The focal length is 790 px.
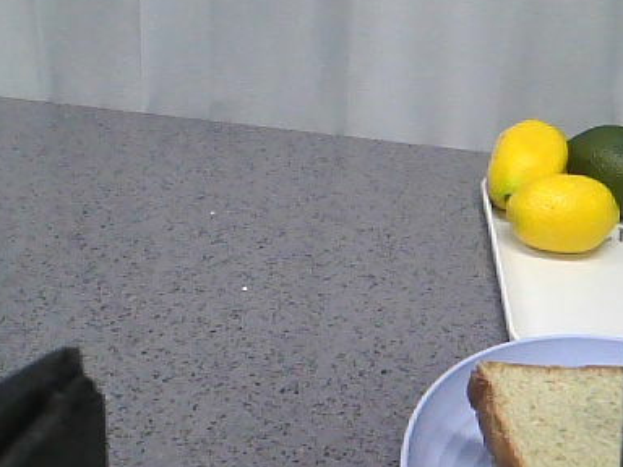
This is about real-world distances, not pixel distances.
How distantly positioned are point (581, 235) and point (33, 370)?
1.633 ft

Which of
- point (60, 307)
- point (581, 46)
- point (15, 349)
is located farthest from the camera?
point (581, 46)

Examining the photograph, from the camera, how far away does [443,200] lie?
0.63 meters

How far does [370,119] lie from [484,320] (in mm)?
298

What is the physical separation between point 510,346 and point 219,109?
1.362 feet

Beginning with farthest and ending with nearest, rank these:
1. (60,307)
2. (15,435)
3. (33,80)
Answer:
(33,80) → (60,307) → (15,435)

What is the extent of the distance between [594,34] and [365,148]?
0.730 feet

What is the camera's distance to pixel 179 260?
521 mm

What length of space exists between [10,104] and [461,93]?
0.40 metres

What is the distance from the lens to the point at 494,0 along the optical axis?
0.67 metres

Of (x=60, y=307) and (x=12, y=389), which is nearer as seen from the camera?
(x=12, y=389)

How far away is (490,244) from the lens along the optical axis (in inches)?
22.24

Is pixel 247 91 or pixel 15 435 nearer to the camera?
pixel 15 435

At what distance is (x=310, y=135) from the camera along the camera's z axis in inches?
28.70

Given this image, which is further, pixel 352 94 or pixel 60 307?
pixel 352 94

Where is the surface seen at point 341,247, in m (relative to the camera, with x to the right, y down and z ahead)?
(0.021, 0.010, 0.549)

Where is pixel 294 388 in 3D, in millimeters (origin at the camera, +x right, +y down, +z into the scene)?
(-9, 81, 416)

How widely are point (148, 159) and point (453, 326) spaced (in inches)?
12.08

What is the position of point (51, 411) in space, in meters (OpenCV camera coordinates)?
(-0.027, 0.019, 0.088)

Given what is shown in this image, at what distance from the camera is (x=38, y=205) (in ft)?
1.89

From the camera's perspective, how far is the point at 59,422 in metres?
0.09

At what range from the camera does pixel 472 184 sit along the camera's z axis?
2.162 ft

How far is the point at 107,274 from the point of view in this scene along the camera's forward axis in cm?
50.3
